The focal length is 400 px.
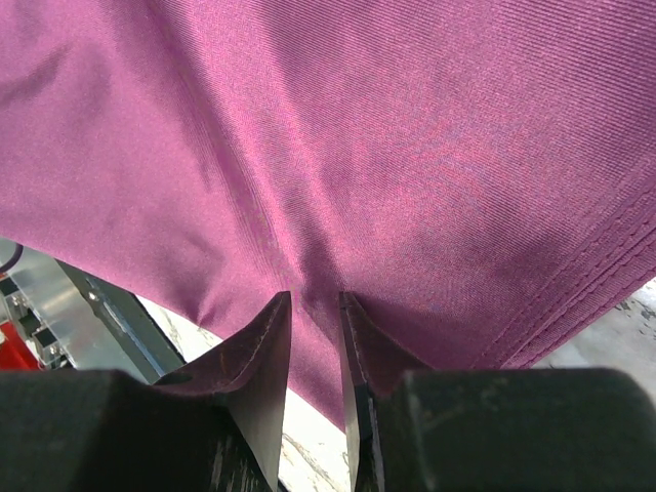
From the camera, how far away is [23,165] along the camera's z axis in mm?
225

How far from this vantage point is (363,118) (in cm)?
10.8

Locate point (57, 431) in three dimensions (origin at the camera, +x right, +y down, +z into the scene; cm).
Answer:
(-2.1, 1.4, 3.1)

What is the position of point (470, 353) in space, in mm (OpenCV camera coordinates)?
(43, 32, 123)

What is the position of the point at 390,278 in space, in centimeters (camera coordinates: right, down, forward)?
(1.9, 0.9, 12.7)

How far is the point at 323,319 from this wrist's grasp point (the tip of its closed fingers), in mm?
16

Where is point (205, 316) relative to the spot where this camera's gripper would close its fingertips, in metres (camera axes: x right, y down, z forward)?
(-0.056, 0.014, 0.051)

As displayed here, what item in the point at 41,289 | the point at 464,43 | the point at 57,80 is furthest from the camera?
the point at 41,289

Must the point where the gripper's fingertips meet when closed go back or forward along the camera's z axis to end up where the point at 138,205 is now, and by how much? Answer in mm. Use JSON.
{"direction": "forward", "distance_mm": 48}

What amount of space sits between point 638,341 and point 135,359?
1.397ft

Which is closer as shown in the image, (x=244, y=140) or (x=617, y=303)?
(x=617, y=303)

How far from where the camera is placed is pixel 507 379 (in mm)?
33

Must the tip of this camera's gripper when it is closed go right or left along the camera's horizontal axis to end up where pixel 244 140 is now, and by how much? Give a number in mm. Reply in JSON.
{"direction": "left", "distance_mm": 24}

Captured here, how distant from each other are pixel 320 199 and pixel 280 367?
53mm

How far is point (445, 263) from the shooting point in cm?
11.3

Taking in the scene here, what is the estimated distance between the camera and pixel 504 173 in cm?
9.2

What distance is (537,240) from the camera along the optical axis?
0.10 metres

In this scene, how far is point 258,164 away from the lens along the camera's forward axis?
14.2cm

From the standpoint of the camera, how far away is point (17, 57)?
0.634ft

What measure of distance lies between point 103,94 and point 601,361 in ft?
0.68

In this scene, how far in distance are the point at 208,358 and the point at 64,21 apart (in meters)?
0.17

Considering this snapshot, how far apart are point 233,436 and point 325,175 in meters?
0.08

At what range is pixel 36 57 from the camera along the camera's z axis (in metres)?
0.19

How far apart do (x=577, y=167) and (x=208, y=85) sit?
11.6cm

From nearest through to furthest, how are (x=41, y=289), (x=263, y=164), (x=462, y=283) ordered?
(x=462, y=283) → (x=263, y=164) → (x=41, y=289)

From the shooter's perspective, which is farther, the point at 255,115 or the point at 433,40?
the point at 255,115

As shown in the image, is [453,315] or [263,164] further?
[263,164]
